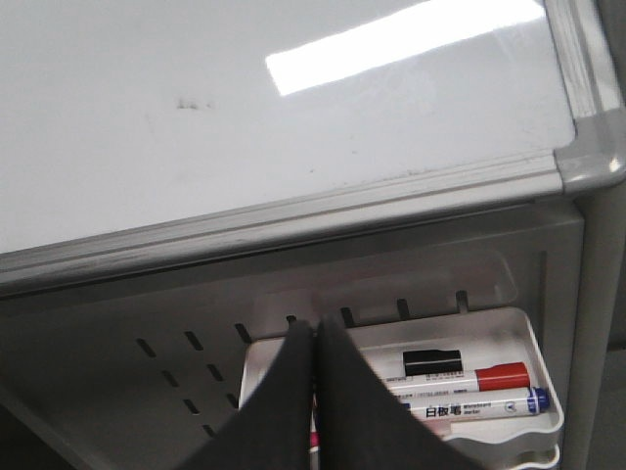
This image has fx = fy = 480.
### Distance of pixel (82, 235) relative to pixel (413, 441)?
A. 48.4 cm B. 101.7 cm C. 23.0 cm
C

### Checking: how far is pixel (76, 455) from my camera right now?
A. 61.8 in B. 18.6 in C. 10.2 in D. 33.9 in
B

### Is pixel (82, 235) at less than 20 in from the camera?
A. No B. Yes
B

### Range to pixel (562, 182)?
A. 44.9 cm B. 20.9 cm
B

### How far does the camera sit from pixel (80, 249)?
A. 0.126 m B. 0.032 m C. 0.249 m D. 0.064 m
C

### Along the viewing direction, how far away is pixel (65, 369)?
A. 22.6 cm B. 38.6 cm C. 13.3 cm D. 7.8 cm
B

